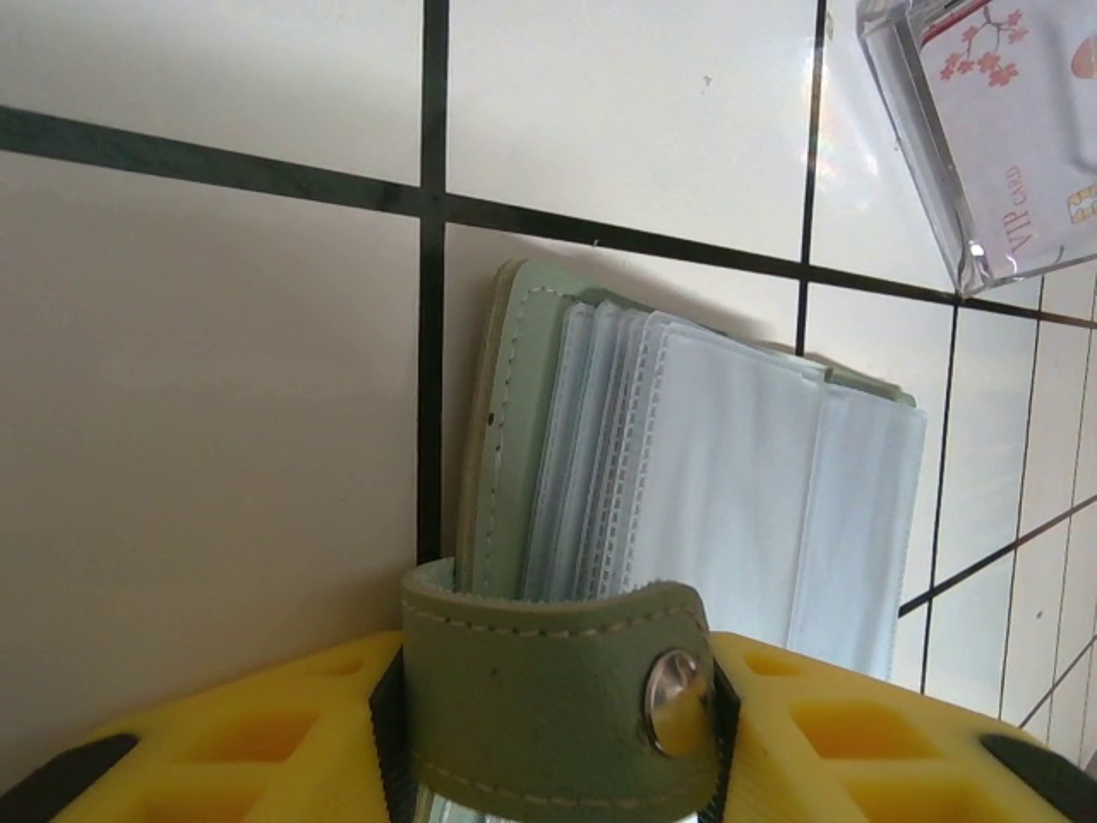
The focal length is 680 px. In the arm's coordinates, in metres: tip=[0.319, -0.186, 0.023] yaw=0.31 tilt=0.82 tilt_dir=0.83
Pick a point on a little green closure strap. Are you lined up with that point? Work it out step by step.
Little green closure strap: pixel (532, 698)
Where the gripper would land if lowered straight down: (488, 630)
Offset right in the image ~ -0.018 m, after correcting for the viewing angle (in raw pixels, the point is right of the landing spot)
Offset up in the image ~ 0.008 m, after correcting for the viewing angle (in raw pixels, the point is below the landing spot)
Image right, in the arm's axes = (cos(yaw), sin(yaw)) = (cos(0.31), sin(0.31)) = (0.952, 0.305)
Image up, in the arm's axes = (-sin(yaw), cos(yaw)) = (-0.305, 0.952)
Move = offset right * image right + offset up * image up = -0.018 * (0.952, 0.305) + 0.008 * (-0.305, 0.952) = (-0.020, 0.002) m
Goal = tip + move = (0.319, -0.186) + (-0.020, 0.002) = (0.299, -0.184) m
Length of the move = sqrt((-0.020)**2 + 0.002**2) = 0.02010 m
Lined up (within 0.02 m)? 0.02010 >= 0.02, so no
